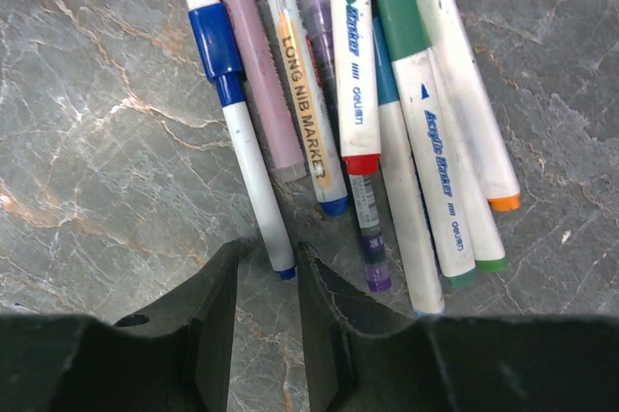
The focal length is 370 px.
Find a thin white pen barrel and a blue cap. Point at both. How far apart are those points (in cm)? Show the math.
Thin white pen barrel: pixel (256, 180), depth: about 14.0 cm
Blue cap: pixel (388, 94), depth: about 13.4 cm
Gap across the image: about 5.7 cm
Depth gap = 14.0 - 13.4 = 0.6 cm
Total distance = sqrt(gap across the image^2 + depth gap^2) = sqrt(5.7^2 + 0.6^2) = 5.7 cm
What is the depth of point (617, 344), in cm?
3.3
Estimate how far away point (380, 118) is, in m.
0.137
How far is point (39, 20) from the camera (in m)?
0.135
